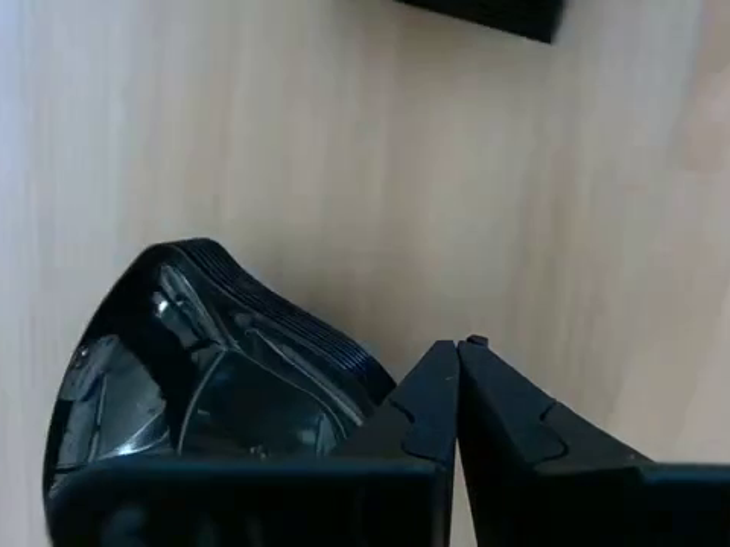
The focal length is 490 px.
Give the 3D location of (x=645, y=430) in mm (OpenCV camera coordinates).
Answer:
(86, 48, 142)

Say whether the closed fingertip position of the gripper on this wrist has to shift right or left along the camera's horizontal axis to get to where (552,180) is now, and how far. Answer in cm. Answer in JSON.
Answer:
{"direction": "right", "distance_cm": 3.5}

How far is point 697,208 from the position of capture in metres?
0.132

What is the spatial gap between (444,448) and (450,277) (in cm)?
9.1

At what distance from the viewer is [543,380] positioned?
0.149 metres

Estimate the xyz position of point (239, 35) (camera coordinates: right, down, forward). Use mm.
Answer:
(-32, -61, 130)

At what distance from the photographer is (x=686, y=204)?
0.132 meters

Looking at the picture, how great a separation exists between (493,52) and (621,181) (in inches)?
2.08

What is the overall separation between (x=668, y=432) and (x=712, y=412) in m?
0.014

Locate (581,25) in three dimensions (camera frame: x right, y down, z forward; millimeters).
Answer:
(62, -71, 135)

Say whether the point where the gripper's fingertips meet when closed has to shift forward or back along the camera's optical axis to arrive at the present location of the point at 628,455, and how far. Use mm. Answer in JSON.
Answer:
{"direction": "back", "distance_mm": 50}

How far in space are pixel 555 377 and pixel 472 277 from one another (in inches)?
1.62

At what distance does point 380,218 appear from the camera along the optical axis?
141 millimetres

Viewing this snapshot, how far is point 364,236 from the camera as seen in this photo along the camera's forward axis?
0.468ft

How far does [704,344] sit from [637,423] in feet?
0.101

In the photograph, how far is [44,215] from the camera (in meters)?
0.156

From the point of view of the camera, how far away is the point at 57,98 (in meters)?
0.145

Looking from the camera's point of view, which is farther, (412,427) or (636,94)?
(636,94)

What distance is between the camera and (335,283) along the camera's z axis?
0.147 meters

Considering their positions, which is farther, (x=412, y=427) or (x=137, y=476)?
(x=412, y=427)

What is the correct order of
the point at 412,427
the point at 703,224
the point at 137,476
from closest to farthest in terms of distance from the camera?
the point at 137,476 < the point at 412,427 < the point at 703,224

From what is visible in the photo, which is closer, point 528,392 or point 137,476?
point 137,476

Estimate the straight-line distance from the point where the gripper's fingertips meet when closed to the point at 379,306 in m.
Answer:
0.046

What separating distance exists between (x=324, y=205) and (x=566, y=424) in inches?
3.71

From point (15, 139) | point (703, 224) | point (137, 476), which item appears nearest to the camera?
point (137, 476)

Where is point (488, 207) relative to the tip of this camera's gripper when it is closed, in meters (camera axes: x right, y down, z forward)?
(0.016, -0.039, 0.033)

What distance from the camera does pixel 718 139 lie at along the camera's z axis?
128 millimetres
